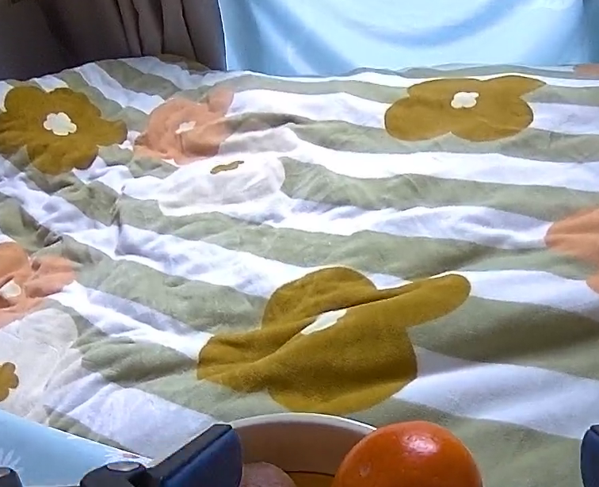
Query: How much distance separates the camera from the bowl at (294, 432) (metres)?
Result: Roughly 0.288 m.
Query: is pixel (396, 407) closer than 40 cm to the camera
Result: No.
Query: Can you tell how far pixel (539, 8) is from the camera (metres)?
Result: 1.256 m.
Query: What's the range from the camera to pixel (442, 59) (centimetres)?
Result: The camera is 141.2 cm from pixel (442, 59).
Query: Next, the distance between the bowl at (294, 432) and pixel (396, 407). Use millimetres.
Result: The distance is about 268 mm.
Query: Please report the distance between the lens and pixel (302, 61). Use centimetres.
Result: Somewhere near 158.5 cm.
